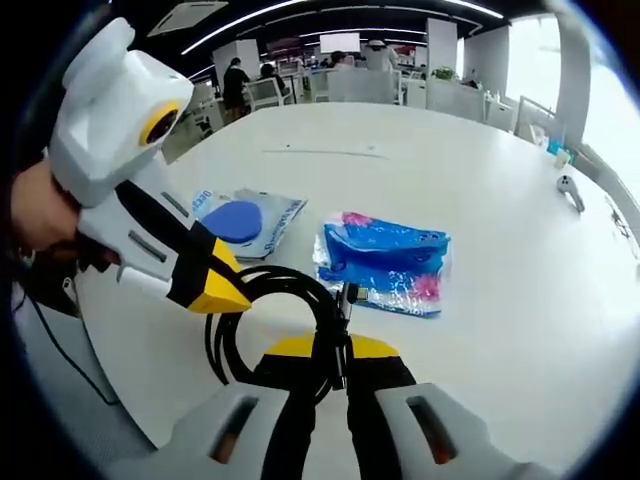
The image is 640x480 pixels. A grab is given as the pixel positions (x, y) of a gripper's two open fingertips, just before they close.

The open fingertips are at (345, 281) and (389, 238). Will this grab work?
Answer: Yes

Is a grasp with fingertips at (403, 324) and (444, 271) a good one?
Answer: No

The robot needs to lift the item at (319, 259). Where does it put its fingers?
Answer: [[367, 275], [370, 238]]

